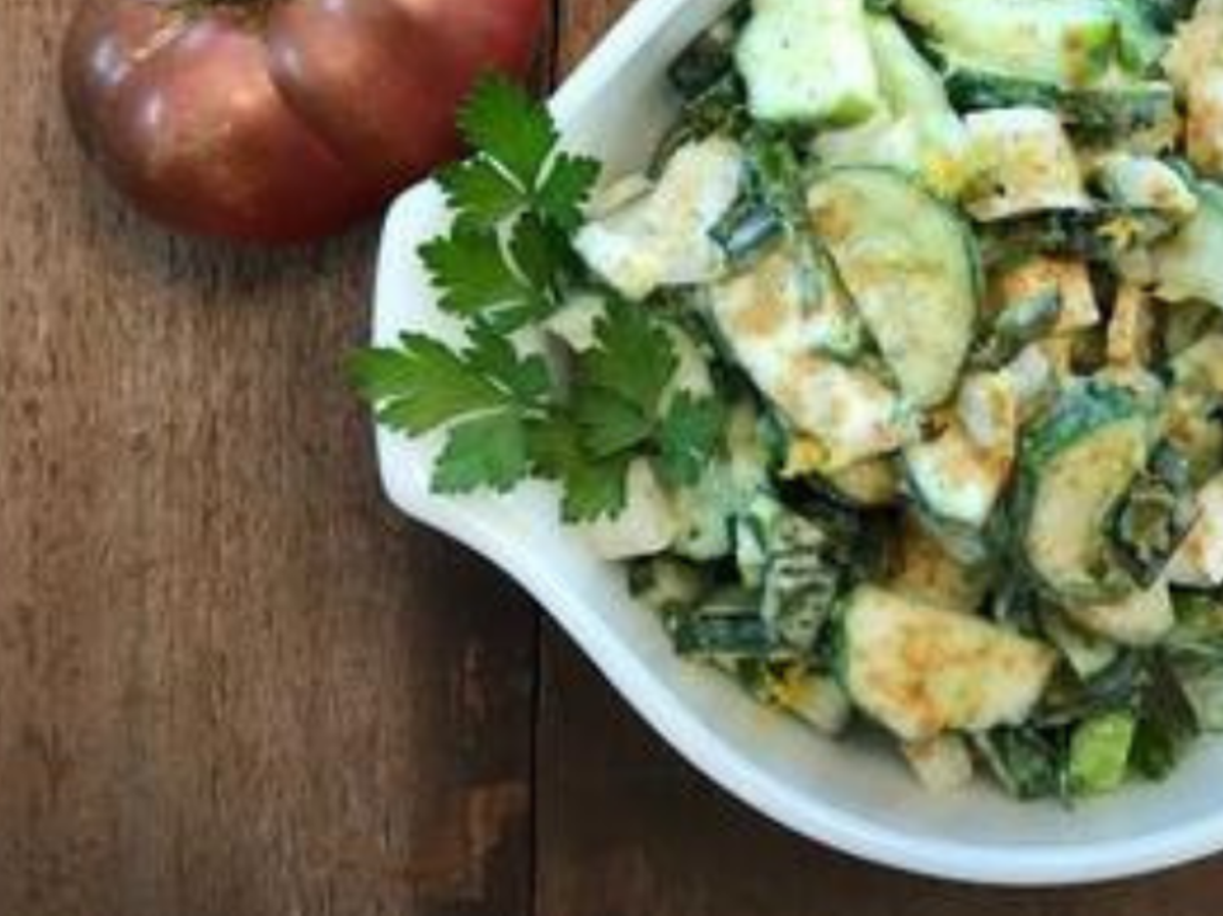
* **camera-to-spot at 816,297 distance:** 27.0 inches
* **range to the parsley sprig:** 27.6 inches
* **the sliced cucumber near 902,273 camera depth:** 26.7 inches
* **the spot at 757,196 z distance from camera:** 27.3 inches
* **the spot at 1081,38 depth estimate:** 27.7 inches
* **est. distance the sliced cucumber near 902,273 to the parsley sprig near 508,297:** 2.8 inches
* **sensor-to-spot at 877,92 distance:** 27.2 inches
